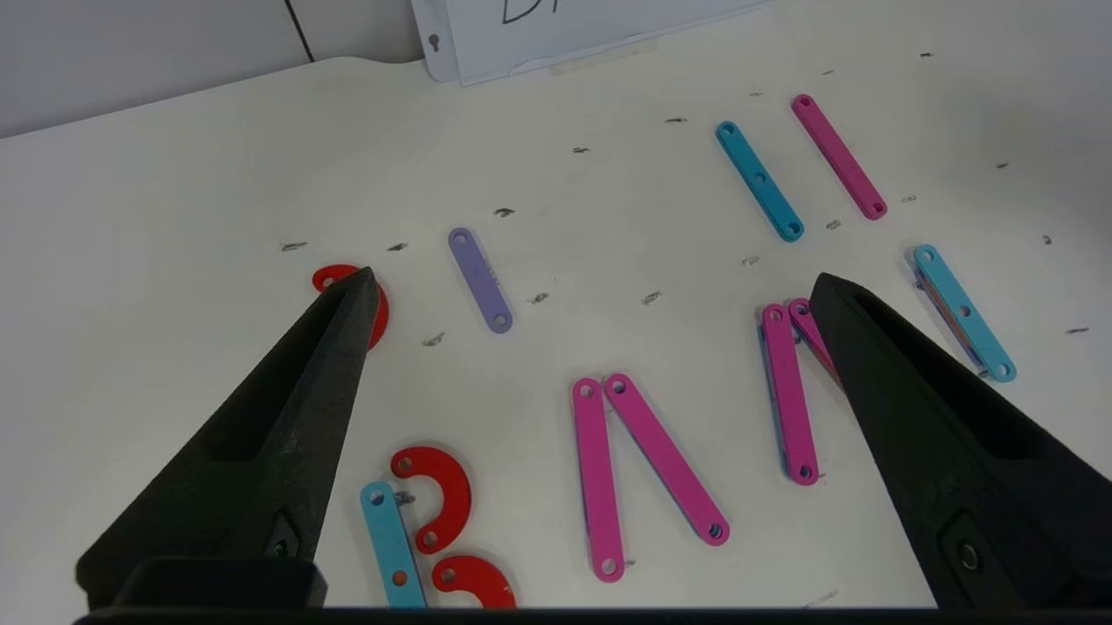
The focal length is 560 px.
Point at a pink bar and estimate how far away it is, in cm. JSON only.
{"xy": [665, 458], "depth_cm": 38.1}
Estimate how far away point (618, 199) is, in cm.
45.5
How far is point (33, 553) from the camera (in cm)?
34.1
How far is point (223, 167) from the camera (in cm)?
44.1
